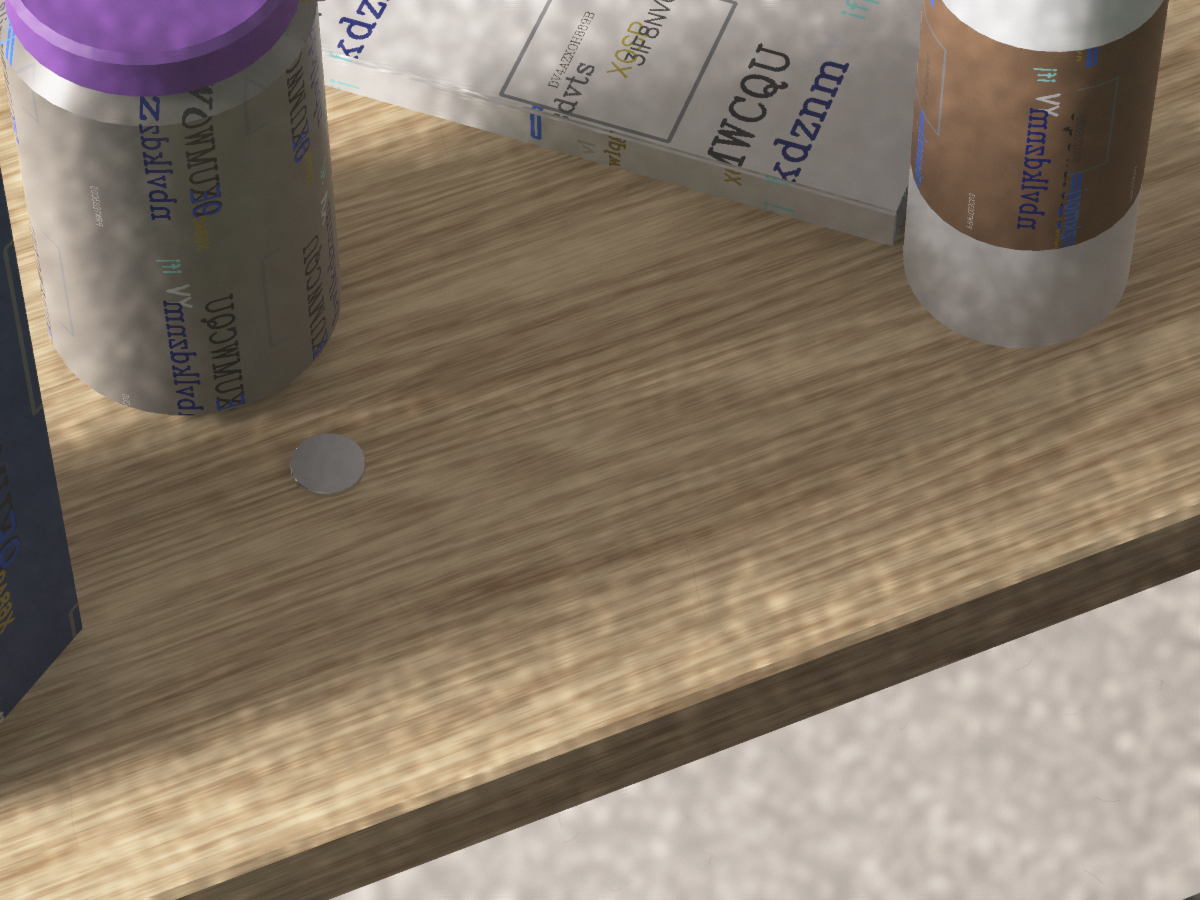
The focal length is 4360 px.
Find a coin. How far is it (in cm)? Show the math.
Position in the image: (327, 465)
Edges: (290, 465), (364, 465)
Size in the image = 364 - 290 = 74 px
Actual size ≈ 1.9 cm
Distance = focal length * actual size / size in the image = 4360 * 1.9 / 74 = 111.9 cm
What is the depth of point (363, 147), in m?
1.180
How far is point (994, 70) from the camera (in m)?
1.056
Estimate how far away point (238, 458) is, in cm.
111.7
